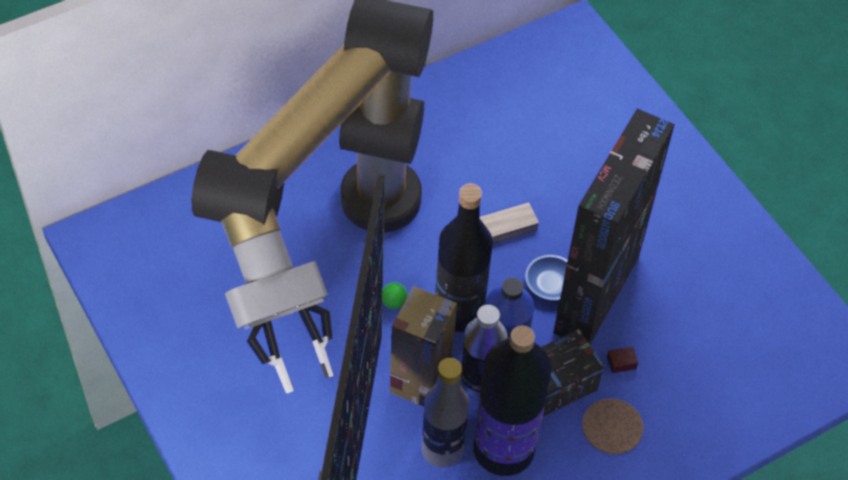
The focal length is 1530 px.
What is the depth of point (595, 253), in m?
2.07
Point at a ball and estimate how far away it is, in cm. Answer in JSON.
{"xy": [394, 295], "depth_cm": 226.1}
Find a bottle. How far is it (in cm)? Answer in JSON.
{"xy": [465, 258], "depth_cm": 211.5}
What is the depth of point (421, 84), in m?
2.54
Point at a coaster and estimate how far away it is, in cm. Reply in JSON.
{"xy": [612, 426], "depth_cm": 218.7}
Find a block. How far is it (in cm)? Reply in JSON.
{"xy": [511, 222], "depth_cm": 236.3}
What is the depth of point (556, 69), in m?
2.57
